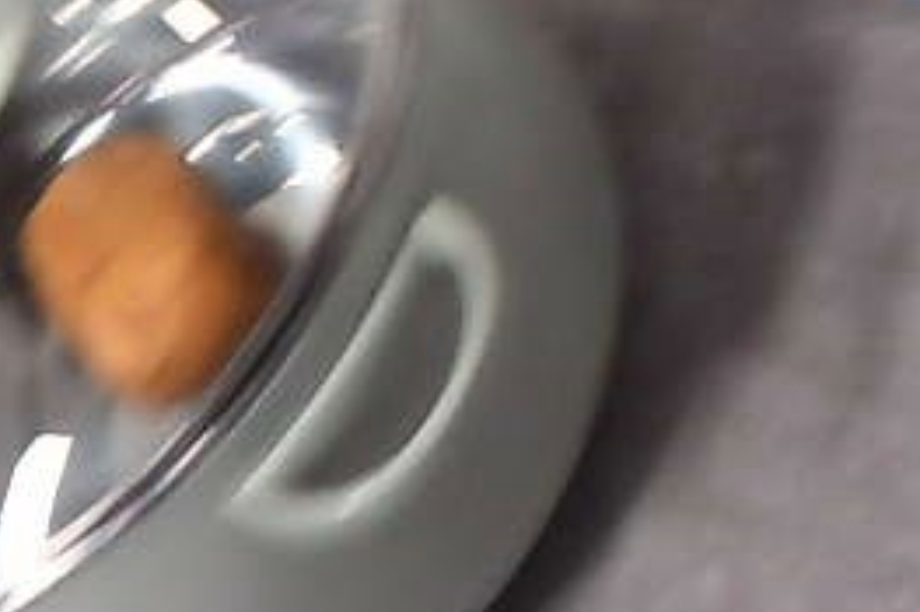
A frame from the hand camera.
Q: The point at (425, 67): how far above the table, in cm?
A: 12.6
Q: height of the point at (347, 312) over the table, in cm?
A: 12.4
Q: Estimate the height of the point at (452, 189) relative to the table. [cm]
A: 11.4
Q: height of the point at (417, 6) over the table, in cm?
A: 13.0
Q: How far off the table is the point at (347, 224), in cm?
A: 13.3
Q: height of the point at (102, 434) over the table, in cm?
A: 3.9
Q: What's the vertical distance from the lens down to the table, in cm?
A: 36.4
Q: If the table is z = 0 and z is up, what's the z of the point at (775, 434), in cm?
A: 0.0
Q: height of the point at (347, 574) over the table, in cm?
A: 8.1
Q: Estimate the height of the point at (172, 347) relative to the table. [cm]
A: 8.6
